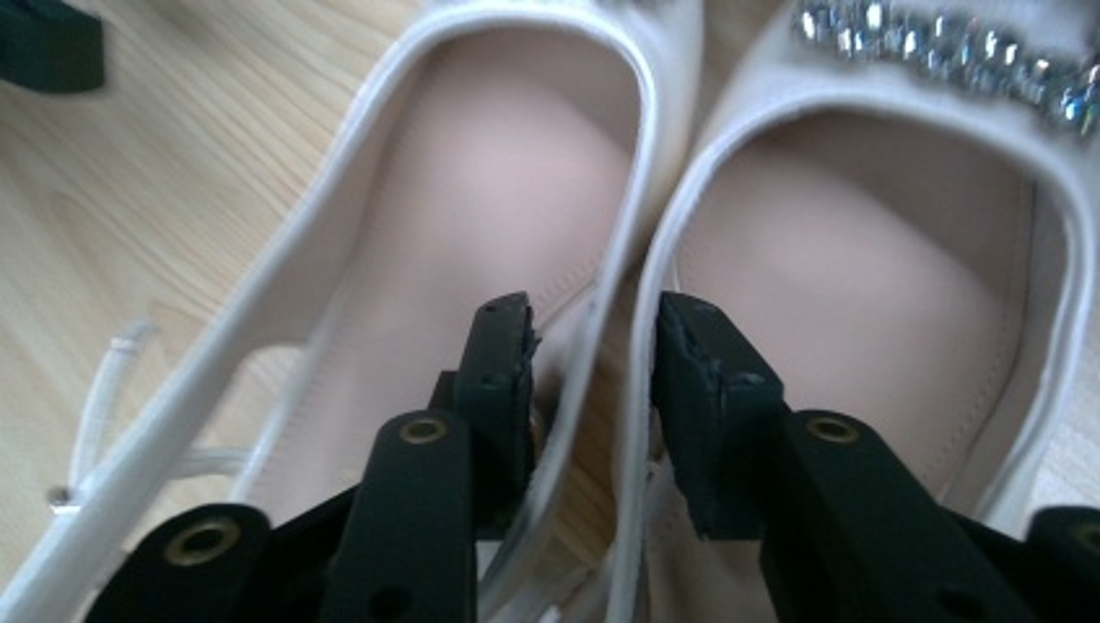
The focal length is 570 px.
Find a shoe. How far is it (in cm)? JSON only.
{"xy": [880, 224], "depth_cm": 12.1}
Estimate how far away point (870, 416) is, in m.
0.13
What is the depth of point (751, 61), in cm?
11.9
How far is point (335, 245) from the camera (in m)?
0.15
